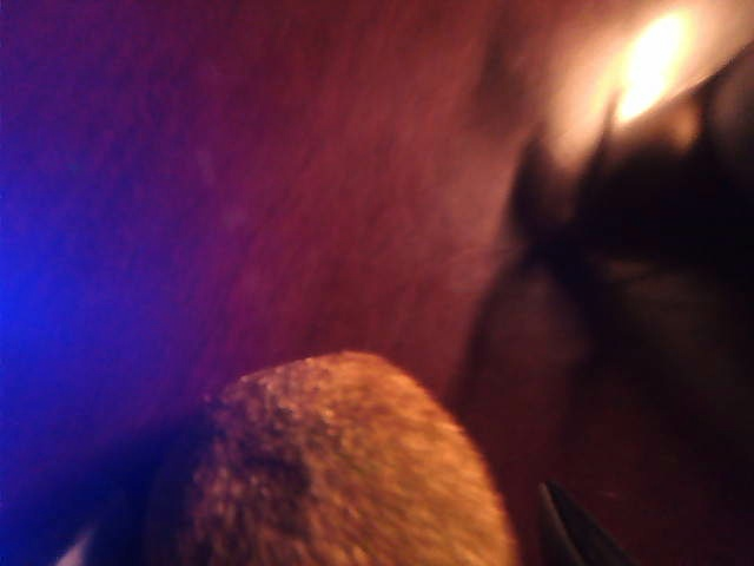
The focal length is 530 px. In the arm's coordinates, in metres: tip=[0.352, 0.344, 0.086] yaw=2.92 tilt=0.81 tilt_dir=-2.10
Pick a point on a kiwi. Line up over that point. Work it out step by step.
Kiwi: at (342, 466)
Going straight down, the gripper lands at: (333, 490)
Gap right in the image: about 0.002 m
Gap up in the image: about 0.004 m
Image right, in the arm's axes = (cos(yaw), sin(yaw)) = (cos(2.92), sin(2.92)) = (-0.976, 0.220)
Image up, in the arm's axes = (-sin(yaw), cos(yaw)) = (-0.220, -0.976)
Move = gap right * image right + gap up * image up = 0.002 * (-0.976, 0.220) + 0.004 * (-0.220, -0.976) = (-0.003, -0.003) m
Target = tip + move = (0.352, 0.344) + (-0.003, -0.003) = (0.349, 0.341) m
Length of the move = sqrt((-0.003)^2 + (-0.003)^2) = 0.004 m
Lined up to begin with (within 0.02 m)? 0.004 < 0.02, so yes
